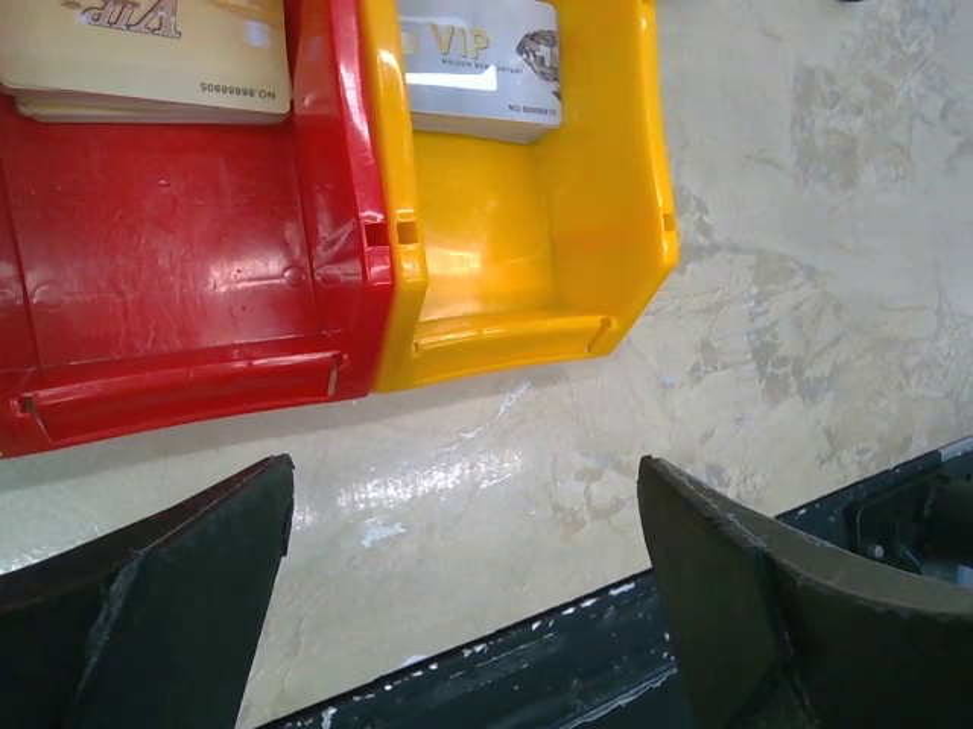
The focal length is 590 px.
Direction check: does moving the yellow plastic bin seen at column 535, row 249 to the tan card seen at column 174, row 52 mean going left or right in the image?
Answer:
left
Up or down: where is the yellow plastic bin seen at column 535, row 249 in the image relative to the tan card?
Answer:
down
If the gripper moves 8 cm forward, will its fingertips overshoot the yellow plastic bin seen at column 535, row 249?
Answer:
No
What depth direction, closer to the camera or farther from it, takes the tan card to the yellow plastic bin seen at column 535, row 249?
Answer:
farther
